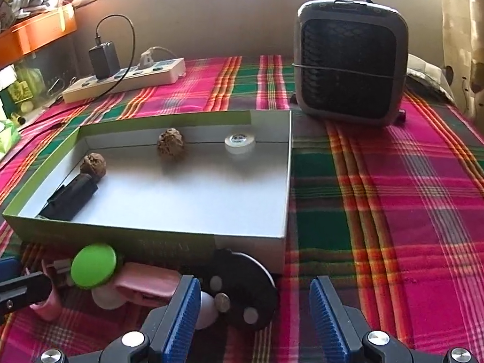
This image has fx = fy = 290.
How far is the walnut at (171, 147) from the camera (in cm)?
26.3
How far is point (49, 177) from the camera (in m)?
0.24
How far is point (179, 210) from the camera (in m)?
0.22
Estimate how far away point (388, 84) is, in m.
0.24
